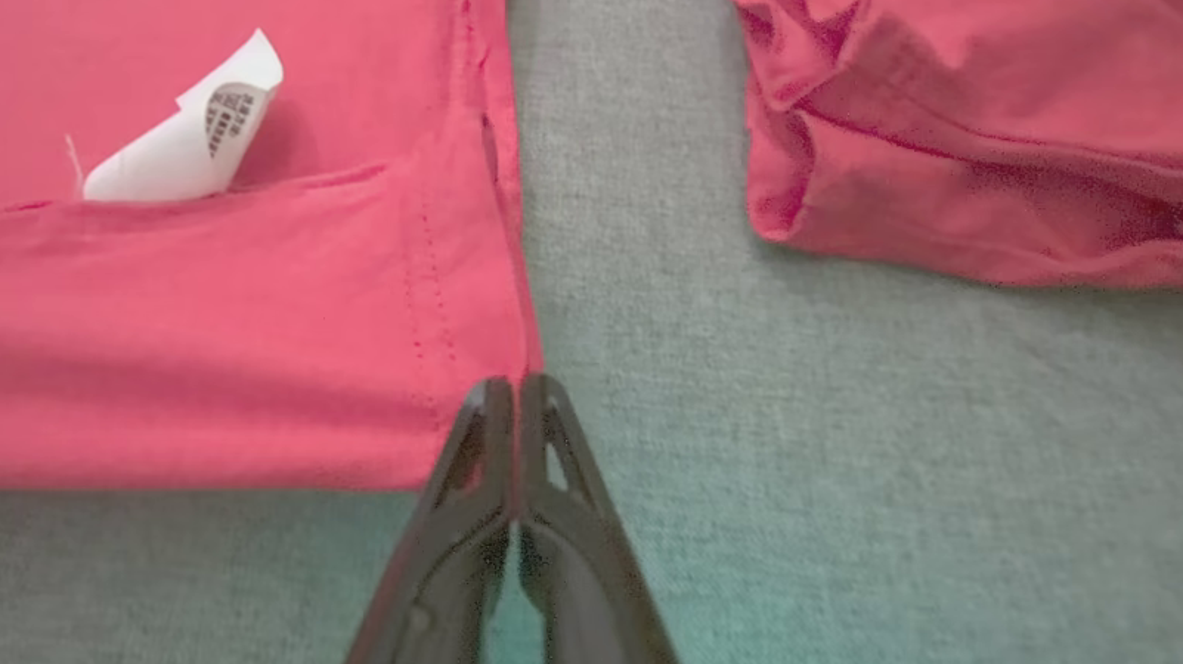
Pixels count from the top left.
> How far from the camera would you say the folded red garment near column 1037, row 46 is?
About 0.149 meters
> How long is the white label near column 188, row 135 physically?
About 0.040 meters
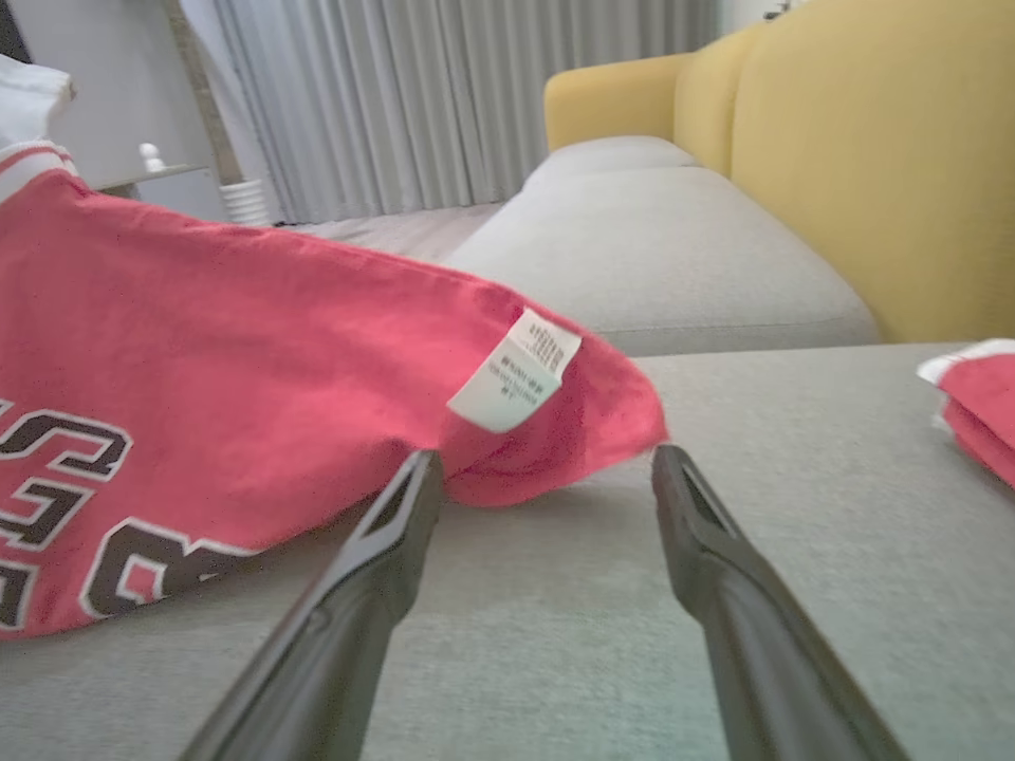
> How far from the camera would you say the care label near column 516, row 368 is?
About 0.183 meters
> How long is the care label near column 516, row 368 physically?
About 0.047 meters
